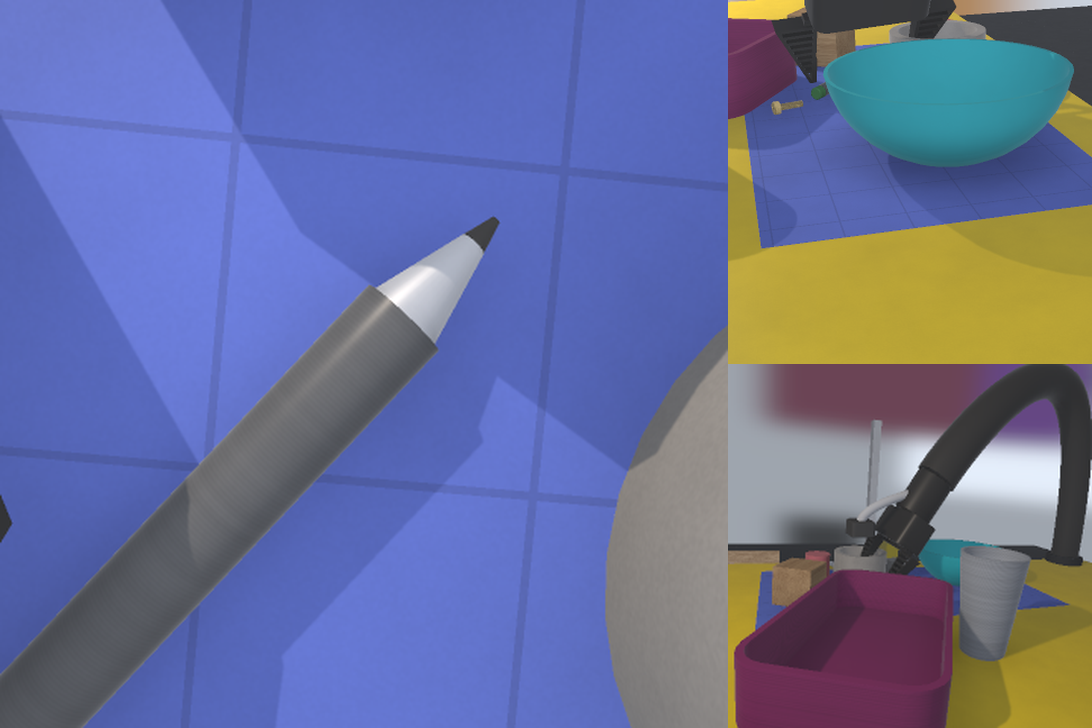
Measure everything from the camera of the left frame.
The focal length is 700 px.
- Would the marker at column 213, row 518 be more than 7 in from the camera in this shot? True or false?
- false
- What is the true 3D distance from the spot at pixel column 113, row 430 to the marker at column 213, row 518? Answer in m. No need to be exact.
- I get 0.02 m.
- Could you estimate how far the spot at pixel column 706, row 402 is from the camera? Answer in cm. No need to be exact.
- The spot at pixel column 706, row 402 sits about 8 cm away.
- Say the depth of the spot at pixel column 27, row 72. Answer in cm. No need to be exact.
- 9 cm or so.
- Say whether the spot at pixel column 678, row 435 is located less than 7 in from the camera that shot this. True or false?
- true
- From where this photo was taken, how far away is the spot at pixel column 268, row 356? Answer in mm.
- It's roughly 89 mm from the lens.
